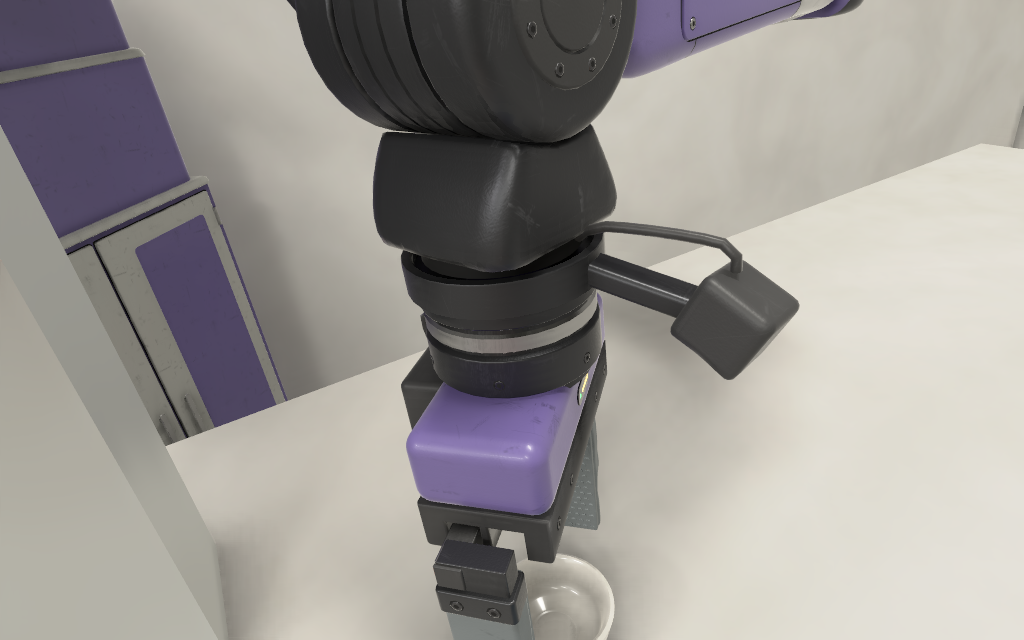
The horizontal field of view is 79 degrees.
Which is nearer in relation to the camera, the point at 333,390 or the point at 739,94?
the point at 333,390

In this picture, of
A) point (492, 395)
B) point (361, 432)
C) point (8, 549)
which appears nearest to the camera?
point (492, 395)

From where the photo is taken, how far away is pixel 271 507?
0.458 meters

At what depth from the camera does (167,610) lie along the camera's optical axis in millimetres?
320

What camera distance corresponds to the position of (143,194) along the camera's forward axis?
967 millimetres

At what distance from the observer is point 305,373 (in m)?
1.477

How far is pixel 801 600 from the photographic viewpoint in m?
0.342

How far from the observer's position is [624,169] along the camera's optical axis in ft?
5.550

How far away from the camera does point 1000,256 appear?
648 millimetres

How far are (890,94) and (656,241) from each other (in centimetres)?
103.0

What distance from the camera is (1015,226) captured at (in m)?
0.703

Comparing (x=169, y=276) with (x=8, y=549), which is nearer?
(x=8, y=549)

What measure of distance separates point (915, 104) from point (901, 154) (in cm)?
17.2

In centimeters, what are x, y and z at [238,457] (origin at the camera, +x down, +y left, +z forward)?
(11.4, 22.7, 51.4)

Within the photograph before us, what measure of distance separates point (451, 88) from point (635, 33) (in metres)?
0.071

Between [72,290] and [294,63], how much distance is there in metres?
1.050

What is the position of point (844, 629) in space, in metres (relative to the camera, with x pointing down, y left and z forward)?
(0.162, -0.174, 0.325)

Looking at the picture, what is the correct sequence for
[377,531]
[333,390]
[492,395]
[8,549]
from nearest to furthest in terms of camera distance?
[492,395]
[8,549]
[377,531]
[333,390]

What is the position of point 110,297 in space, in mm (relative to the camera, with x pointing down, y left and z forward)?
(-33, 588, 908)

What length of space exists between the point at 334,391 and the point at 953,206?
30.28 inches

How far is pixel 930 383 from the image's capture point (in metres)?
0.486

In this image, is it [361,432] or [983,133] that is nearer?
[361,432]

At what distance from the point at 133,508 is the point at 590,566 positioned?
0.231 meters
